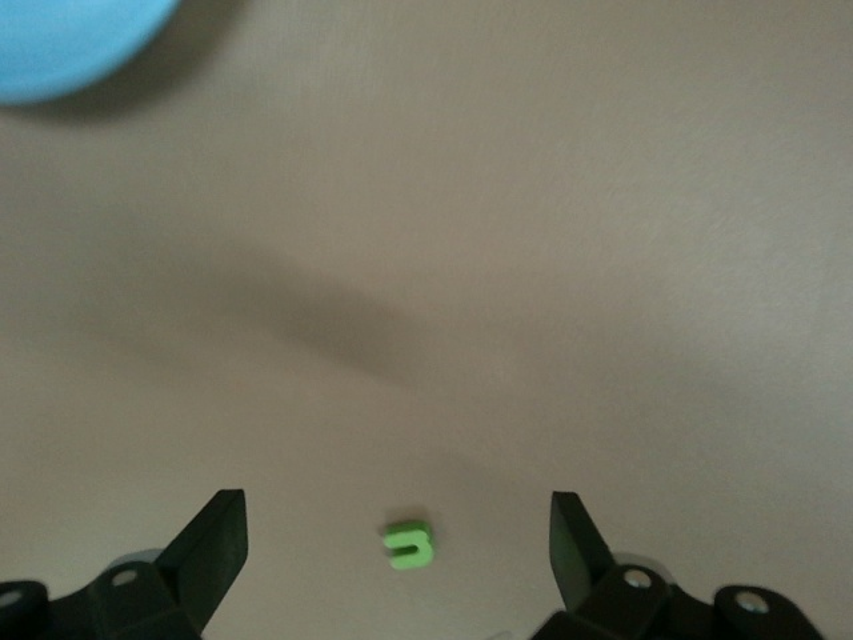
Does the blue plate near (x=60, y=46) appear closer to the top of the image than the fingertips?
yes
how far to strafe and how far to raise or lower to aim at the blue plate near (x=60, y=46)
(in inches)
5.2 to the left, 6.6 up
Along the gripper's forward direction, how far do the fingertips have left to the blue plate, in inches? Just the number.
1.9
